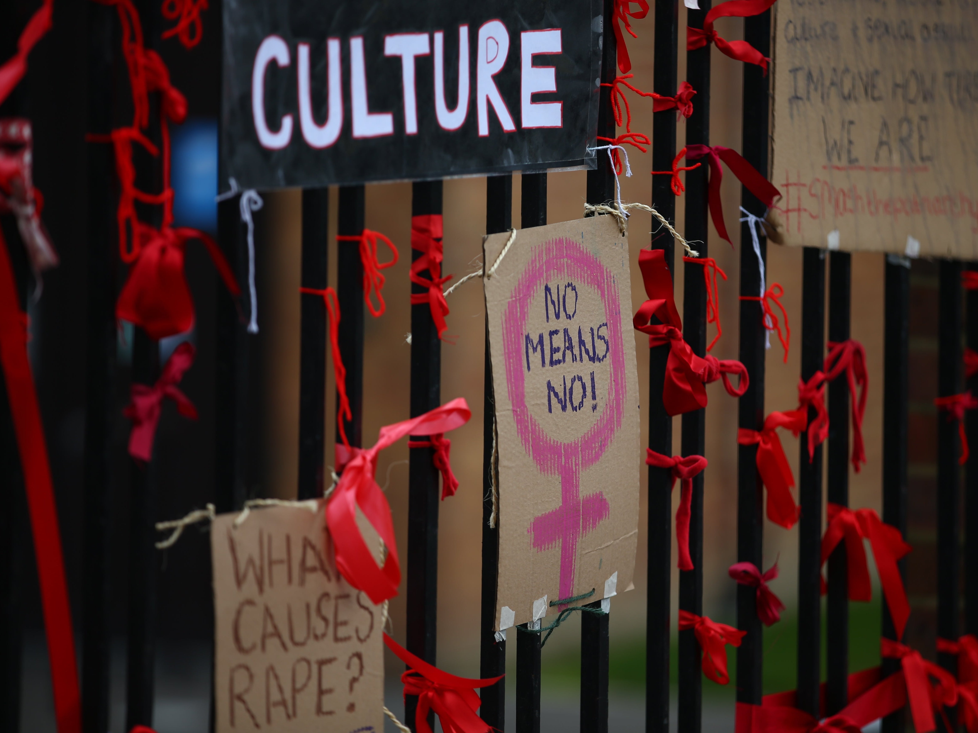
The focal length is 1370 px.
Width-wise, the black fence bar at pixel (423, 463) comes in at three centimetres.
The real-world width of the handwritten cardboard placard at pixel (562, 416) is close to fifteen centimetres.
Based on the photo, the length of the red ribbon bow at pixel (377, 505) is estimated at twenty-one centimetres.
